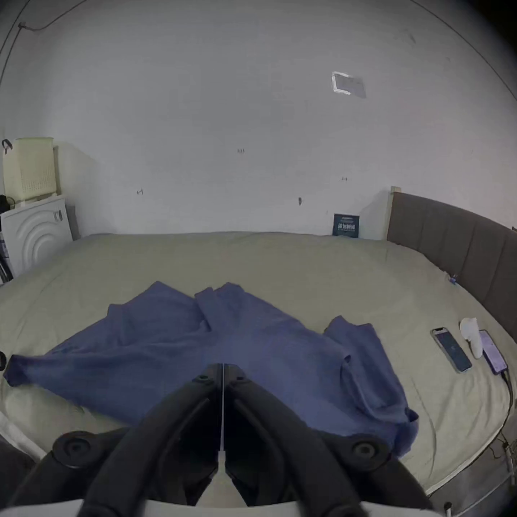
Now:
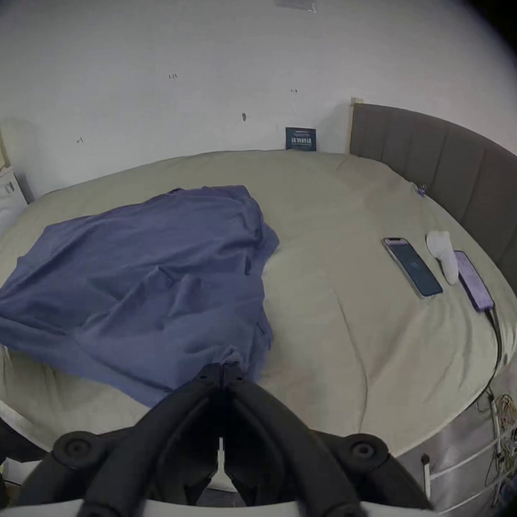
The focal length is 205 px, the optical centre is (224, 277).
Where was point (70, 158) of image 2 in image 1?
[126, 206]
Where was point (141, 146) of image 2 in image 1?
[201, 213]
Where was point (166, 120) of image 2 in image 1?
[228, 193]
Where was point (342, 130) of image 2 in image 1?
[380, 217]
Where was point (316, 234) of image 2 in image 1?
[389, 330]
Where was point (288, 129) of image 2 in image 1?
[336, 216]
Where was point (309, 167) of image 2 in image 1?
[363, 260]
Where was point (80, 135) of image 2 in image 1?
[141, 186]
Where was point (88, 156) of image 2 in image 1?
[145, 209]
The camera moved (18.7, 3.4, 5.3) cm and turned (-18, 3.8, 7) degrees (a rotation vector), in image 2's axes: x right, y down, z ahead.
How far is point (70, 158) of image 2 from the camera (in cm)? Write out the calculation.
Match in image 1: (126, 206)
Lens distortion: too large to triangulate
Depth by eye ≈ 91.7 cm
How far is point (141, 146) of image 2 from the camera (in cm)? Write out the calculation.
Match in image 1: (201, 213)
Lens distortion: too large to triangulate
Depth by eye ≈ 93.5 cm
